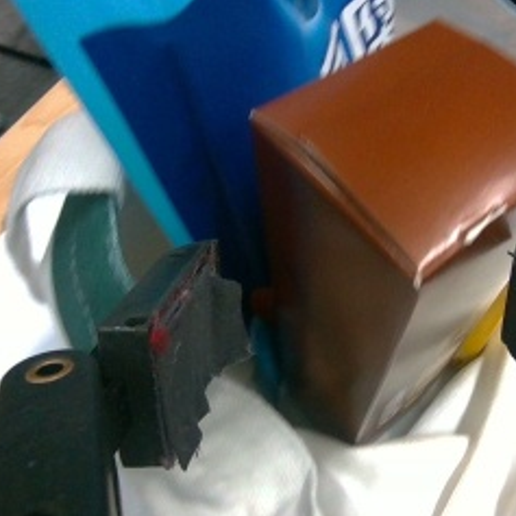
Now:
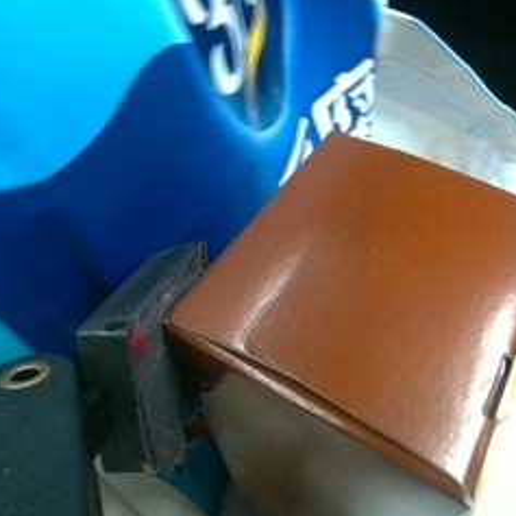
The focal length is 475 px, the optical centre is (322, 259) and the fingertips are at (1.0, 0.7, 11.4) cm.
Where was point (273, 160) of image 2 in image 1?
[315, 49]
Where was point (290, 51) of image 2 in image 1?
out of view
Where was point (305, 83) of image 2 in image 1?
out of view
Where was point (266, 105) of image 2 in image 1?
out of view
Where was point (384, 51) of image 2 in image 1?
out of view
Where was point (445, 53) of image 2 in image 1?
out of view
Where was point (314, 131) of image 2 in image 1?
[344, 34]
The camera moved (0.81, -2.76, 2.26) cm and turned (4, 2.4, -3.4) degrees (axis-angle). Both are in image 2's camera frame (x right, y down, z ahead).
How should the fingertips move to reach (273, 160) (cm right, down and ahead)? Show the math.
In image 1: (315, 49)
Lens distortion: small
With the camera's turn undone = (315, 49) rotated by (-4, -2.4, 3.4) degrees = (307, 87)
Parallax in y = 87 − 160 = -73 px
Pixels from centre = 87 − 259 = -172 px
Depth = (focal length × move down − pixels from centre × move ahead) / parallax = (475 × (-2.76) − (-172) × 2.26) / (-73) = (-1311 − (-388.72)) / (-73) = -922.28 / (-73) = 12.6 cm
Right of the camera = (x − centre x) × depth / focal length = (273 − 322) × 12.6 / 475 = -1.3 cm
Down from the camera = (y − centre y) × depth / focal length = (160 − 259) × 12.6 / 475 = -2.6 cm
From the fingertips = (right, down, depth) − fingertips = (-1.3, -2.6, 12.6) − (1.0, 0.7, 11.4) = (-2.3, -3.3, 1.2) cm
Between the fingers? no
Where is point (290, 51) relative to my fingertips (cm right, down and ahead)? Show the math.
In image 1: out of view, so can't triangulate
Estimated depth ≈ 13.6 cm
Right of the camera = (x − centre x) × depth / focal length = (290 − 322) × 13.6 / 475 = -0.9 cm
Down from the camera = (y − centre y) × depth / focal length = (51 − 259) × 13.6 / 475 = -6.0 cm
From the fingertips = (right, down, depth) − fingertips = (-0.9, -6.0, 13.6) − (1.0, 0.7, 11.4) = (-1.9, -6.7, 2.2) cm
Between the fingers? no
